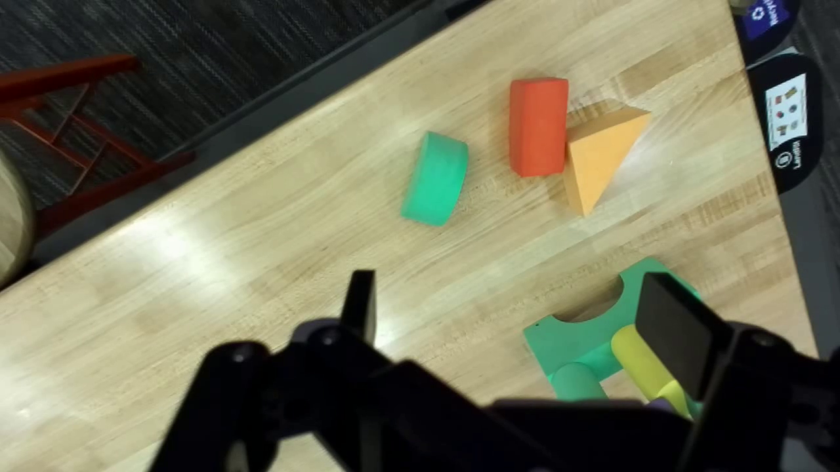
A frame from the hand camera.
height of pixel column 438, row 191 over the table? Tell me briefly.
Relative to the table, the height of pixel column 438, row 191 is 1.6 inches.

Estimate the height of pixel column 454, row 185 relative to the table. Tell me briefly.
Pixel column 454, row 185 is 1.6 inches above the table.

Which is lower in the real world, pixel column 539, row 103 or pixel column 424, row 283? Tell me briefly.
Of pixel column 539, row 103 and pixel column 424, row 283, pixel column 424, row 283 is lower.

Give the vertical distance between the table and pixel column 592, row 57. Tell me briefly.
Measured up from the table, pixel column 592, row 57 is at 0.0 inches.

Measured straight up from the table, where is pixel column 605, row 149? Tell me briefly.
Measured up from the table, pixel column 605, row 149 is at 1.5 inches.

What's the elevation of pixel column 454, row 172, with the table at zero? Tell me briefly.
Measured up from the table, pixel column 454, row 172 is at 1.5 inches.

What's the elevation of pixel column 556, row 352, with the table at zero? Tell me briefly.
Measured up from the table, pixel column 556, row 352 is at 2.2 inches.

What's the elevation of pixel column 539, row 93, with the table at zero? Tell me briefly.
Relative to the table, the height of pixel column 539, row 93 is 1.6 inches.

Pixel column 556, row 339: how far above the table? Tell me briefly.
Measured up from the table, pixel column 556, row 339 is at 1.6 inches.

